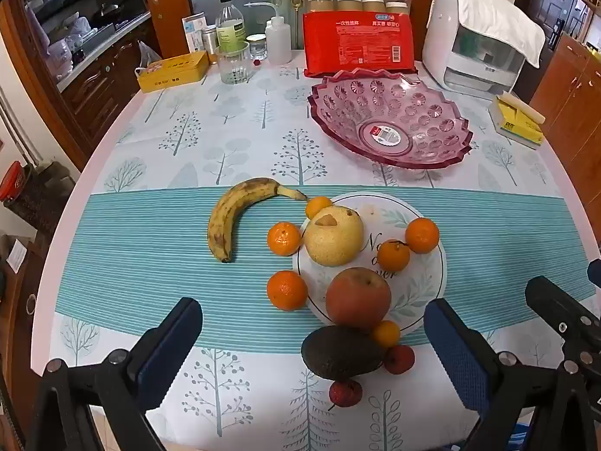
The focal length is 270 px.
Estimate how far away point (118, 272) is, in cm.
30.8
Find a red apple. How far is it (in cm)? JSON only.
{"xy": [358, 298], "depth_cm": 24.9}
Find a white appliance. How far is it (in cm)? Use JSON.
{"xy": [480, 40], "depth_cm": 41.7}
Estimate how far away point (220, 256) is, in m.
0.30
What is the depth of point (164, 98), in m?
0.53
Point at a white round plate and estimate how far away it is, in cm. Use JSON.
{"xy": [428, 291], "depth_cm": 30.7}
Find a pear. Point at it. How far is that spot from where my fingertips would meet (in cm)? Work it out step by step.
Where the fingertips would meet: at (309, 294), depth ≈ 13.1 cm
Pear: at (333, 237), depth ≈ 28.4 cm
Forward = object depth − fingertip depth = 28.4 − 13.1 = 15.3 cm
Right of the fingertips ≈ 2.6 cm
Down from the fingertips ≈ -2.1 cm
Straight-line distance = √(forward² + right² + down²) = √(15.3² + 2.6² + (-2.1)²) = 15.7 cm
